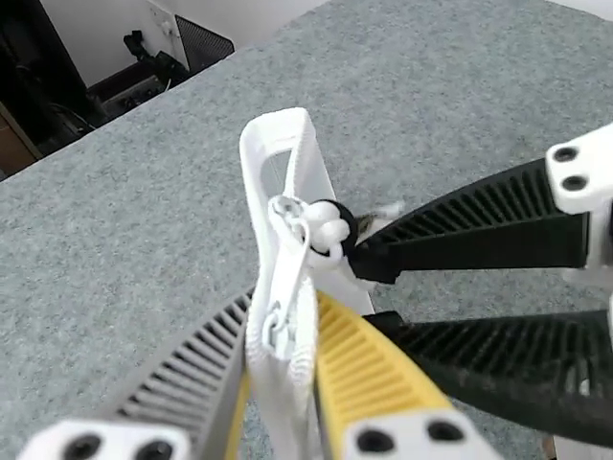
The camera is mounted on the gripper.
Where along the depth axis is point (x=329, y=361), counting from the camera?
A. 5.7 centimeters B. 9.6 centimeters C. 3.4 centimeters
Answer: B
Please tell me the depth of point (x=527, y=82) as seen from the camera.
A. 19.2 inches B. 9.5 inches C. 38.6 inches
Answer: A
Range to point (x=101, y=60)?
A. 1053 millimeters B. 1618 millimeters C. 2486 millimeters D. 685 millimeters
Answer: B
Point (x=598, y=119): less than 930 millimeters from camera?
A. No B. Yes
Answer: B
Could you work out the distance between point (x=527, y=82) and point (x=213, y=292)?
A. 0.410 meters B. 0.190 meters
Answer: A
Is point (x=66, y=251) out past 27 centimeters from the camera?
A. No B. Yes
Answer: B
